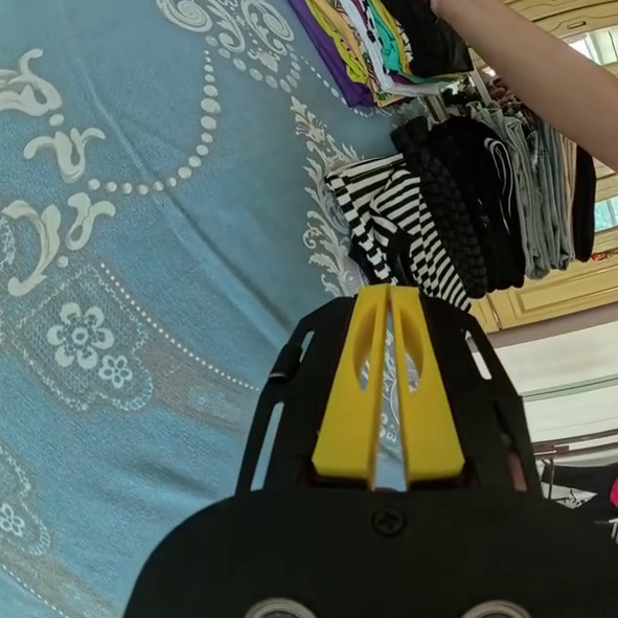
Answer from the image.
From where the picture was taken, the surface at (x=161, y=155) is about 199mm away.
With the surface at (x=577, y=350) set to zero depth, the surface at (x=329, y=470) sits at -950mm.
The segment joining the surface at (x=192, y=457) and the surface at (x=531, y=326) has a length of 1526mm.
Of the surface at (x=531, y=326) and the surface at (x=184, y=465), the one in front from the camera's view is the surface at (x=184, y=465).
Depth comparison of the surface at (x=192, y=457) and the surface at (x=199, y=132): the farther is the surface at (x=199, y=132).
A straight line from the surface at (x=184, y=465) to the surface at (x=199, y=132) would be 251mm long.
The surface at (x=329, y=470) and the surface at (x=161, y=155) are 237mm apart.
